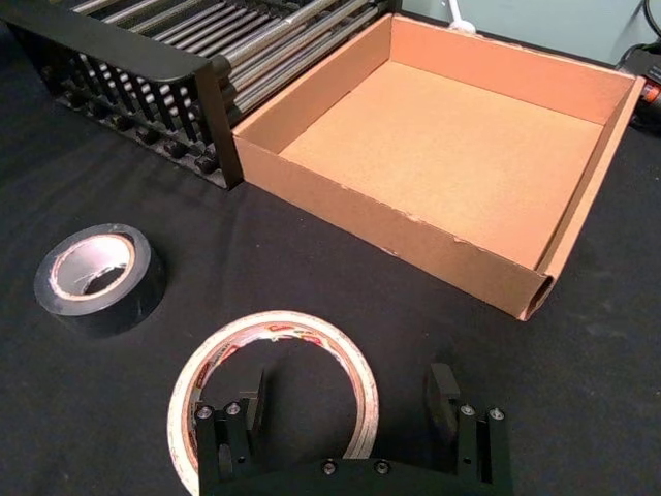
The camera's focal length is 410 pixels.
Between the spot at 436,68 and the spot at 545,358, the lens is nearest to the spot at 545,358.
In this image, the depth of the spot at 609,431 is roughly 17.6 centimeters.
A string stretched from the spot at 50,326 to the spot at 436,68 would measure 34.3 centimeters.
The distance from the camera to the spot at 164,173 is 29.2 centimeters.
